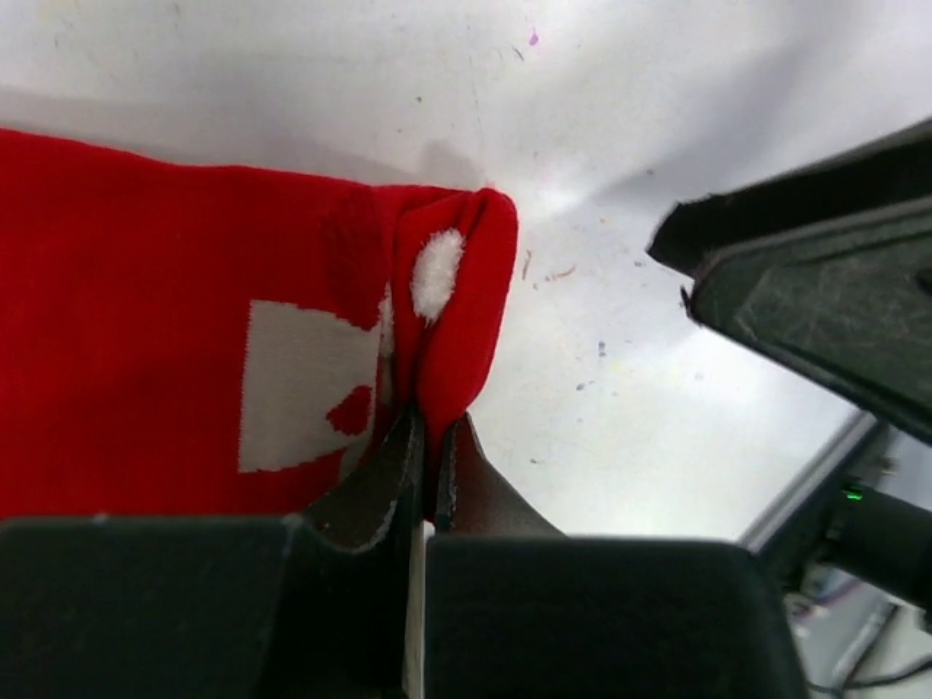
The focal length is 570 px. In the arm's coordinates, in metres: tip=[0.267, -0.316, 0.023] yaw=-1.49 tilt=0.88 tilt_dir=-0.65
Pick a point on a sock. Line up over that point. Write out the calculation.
Sock: pixel (222, 331)
Going straight down, the gripper lands at: (414, 407)
Error right in the picture ≈ -0.052 m
Error up in the picture ≈ 0.030 m
Picture right, in the arm's axes = (cos(yaw), sin(yaw)) = (cos(-1.49), sin(-1.49)) = (0.081, -0.997)
Picture up, in the arm's axes = (-sin(yaw), cos(yaw)) = (0.997, 0.081)
Move = error right × picture right + error up × picture up = -0.052 × (0.081, -0.997) + 0.030 × (0.997, 0.081) = (0.026, 0.054) m
Goal = tip + move = (0.267, -0.316) + (0.026, 0.054) = (0.293, -0.262) m
Length of the move = √(0.026² + 0.054²) = 0.060 m
Lined up to begin with (within 0.02 m)? 0.060 ≥ 0.02, so no
